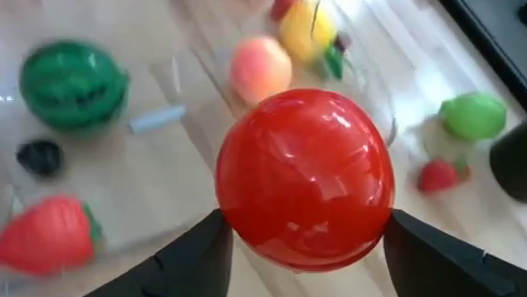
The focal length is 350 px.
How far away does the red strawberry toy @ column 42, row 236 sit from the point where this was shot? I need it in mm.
The red strawberry toy @ column 42, row 236 sits about 184 mm away.

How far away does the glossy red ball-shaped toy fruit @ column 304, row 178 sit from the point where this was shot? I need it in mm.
The glossy red ball-shaped toy fruit @ column 304, row 178 sits about 89 mm away.

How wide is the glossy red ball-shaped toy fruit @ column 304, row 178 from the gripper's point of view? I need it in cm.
It measures about 4.9 cm.

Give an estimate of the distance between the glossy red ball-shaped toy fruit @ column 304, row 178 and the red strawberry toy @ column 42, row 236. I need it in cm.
16.6 cm or so.

